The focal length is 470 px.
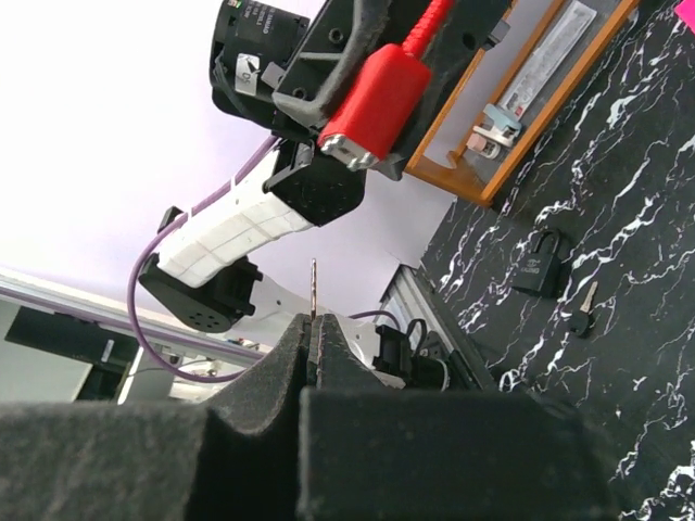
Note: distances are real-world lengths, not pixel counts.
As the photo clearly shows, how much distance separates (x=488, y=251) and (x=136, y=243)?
62.3 centimetres

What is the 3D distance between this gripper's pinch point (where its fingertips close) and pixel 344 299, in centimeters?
85.4

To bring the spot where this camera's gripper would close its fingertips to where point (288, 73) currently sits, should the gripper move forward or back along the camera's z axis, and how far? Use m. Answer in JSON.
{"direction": "forward", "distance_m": 0.059}

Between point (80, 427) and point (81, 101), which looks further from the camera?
point (81, 101)

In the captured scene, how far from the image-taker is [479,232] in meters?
0.76

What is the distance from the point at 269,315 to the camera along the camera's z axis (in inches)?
21.84

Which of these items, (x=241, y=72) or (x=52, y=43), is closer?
(x=241, y=72)

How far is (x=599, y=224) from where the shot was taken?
21.23 inches

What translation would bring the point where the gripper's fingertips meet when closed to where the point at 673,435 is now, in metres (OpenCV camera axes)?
(0.282, 0.127, 0.242)

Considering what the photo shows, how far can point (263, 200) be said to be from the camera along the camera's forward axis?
37.3 centimetres

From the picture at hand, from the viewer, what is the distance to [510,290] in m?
0.64

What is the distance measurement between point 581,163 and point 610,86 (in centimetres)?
10.3

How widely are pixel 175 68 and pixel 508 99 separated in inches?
21.36

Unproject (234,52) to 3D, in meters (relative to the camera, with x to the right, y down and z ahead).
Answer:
(-0.067, -0.122, 0.275)

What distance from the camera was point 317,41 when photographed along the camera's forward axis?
0.20m

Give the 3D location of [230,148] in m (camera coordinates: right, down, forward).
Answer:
(-0.203, -0.195, 0.814)

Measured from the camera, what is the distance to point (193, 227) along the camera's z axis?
1.435ft

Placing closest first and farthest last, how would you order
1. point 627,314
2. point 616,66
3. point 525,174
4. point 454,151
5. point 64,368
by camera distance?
point 627,314 → point 616,66 → point 525,174 → point 454,151 → point 64,368

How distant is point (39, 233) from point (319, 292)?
53.3cm

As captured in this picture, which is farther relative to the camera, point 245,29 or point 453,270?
point 453,270

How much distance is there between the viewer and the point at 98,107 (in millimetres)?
759

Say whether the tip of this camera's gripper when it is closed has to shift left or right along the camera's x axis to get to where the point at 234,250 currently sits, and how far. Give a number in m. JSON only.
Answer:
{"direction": "left", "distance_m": 0.095}

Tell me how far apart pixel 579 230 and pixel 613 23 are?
10.79 inches

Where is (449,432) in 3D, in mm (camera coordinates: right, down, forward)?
(7, 12, 32)

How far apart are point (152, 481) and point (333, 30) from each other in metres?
0.21

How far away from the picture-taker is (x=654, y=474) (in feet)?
1.29

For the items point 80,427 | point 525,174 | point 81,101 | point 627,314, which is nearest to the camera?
point 80,427
